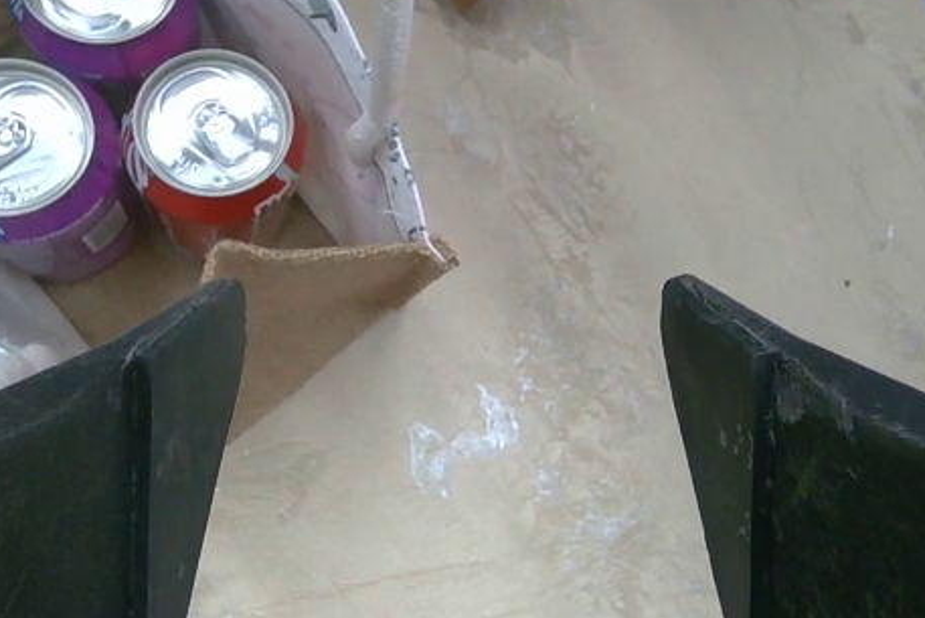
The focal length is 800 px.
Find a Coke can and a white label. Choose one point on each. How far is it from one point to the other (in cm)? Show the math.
Coke can: pixel (213, 136), depth ≈ 27.4 cm
White label: pixel (106, 232), depth ≈ 30.4 cm
Gap in the image plane ≈ 6.1 cm
Depth gap = 30.4 - 27.4 = 3.0 cm
Straight-line distance = √(gap in the image plane² + depth gap²) = √(6.1² + 3.0²) = 6.8 cm
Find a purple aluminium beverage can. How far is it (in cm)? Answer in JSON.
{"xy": [15, 144], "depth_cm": 25.8}
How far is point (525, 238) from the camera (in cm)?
42.3
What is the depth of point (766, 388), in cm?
9.9
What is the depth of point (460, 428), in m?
0.390
